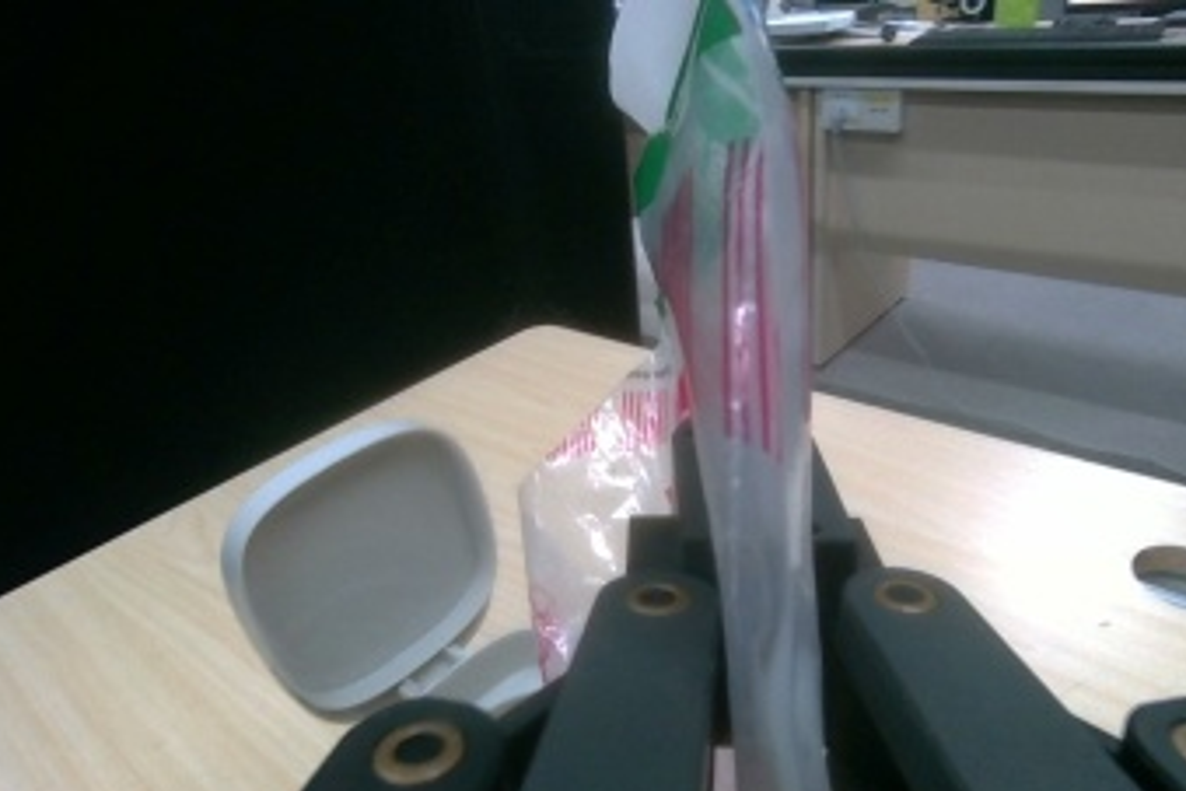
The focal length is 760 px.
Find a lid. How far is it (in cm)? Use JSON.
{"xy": [358, 547], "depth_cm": 21.1}
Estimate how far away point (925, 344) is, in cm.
203.1
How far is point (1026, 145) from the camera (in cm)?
145.1
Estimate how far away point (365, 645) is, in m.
0.219
